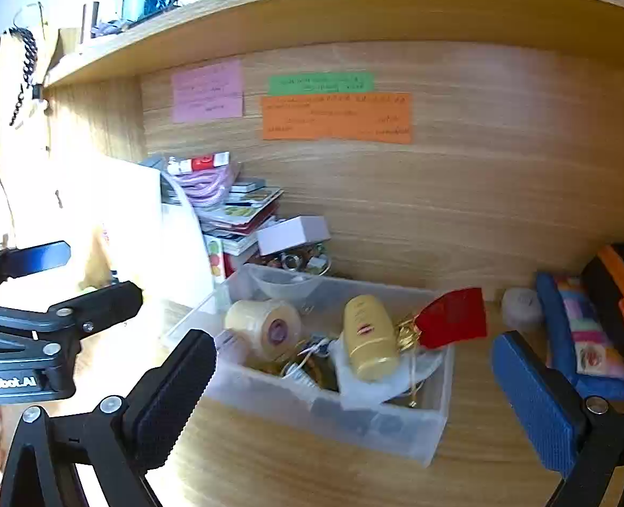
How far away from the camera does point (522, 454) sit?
0.687 ft

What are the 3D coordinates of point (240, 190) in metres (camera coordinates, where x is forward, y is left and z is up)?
(0.436, 0.098, 0.084)

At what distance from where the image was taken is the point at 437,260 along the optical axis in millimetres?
426

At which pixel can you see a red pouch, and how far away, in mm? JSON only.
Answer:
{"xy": [454, 317], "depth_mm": 274}

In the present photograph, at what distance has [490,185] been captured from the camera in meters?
0.356

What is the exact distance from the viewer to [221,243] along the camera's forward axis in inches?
16.05

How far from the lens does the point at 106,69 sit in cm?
31.5

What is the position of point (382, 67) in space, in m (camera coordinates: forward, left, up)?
(0.343, -0.079, 0.222)

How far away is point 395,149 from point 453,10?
0.214 m

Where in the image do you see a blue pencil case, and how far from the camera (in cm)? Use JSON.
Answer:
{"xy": [587, 347], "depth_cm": 22.9}

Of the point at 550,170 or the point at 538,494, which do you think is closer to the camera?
the point at 538,494

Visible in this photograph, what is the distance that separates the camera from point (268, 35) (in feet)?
0.934

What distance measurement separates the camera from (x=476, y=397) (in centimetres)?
28.2

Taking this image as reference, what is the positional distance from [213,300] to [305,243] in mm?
136

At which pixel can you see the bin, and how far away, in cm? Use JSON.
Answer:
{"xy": [395, 427], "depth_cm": 21.1}

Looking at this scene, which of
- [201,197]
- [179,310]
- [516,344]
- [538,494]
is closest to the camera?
[516,344]

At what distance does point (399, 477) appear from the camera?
0.722 ft

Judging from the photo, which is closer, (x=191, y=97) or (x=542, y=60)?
(x=542, y=60)

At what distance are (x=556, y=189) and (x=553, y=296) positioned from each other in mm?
133

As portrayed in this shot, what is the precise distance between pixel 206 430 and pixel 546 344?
397 mm

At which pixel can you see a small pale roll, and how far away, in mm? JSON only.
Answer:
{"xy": [522, 308], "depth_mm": 353}
